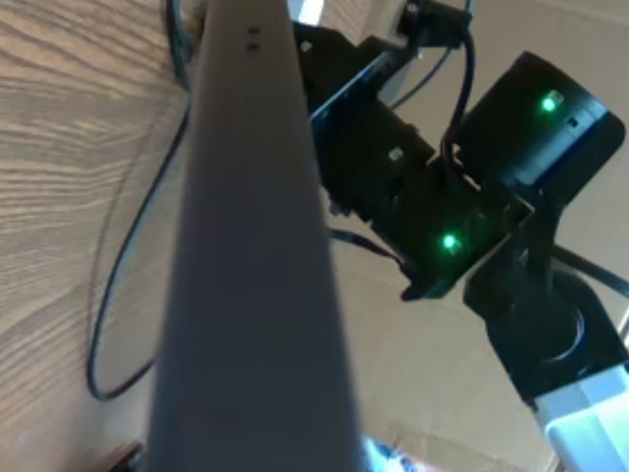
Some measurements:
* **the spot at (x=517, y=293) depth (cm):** 39.5
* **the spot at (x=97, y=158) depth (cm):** 37.5
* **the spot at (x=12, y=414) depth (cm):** 37.7
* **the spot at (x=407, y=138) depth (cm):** 41.9
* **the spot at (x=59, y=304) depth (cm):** 38.8
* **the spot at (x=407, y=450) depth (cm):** 102.8
